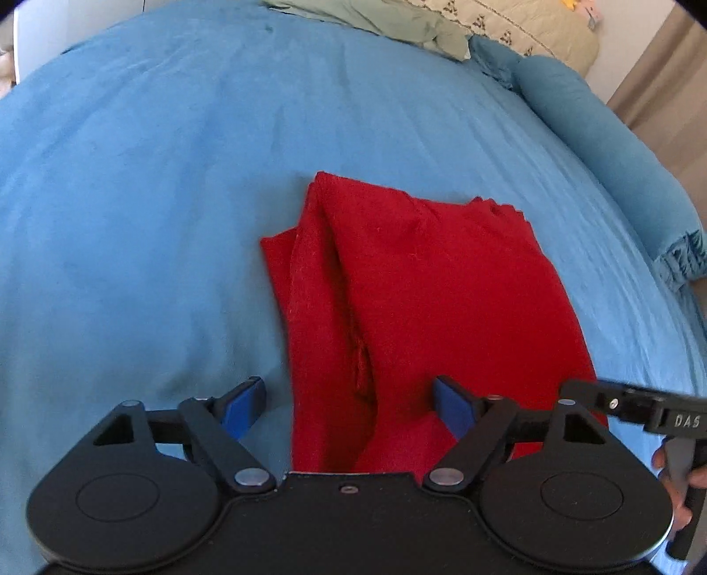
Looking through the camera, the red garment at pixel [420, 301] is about 6.8 inches away.
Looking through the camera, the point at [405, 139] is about 12.8 inches away.
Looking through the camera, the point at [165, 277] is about 6.0 inches away.
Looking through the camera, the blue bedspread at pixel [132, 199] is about 6.6 inches away.
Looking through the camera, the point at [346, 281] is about 6.6 inches away.
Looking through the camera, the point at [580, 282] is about 12.2 inches away.
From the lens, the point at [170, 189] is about 7.2 inches away.
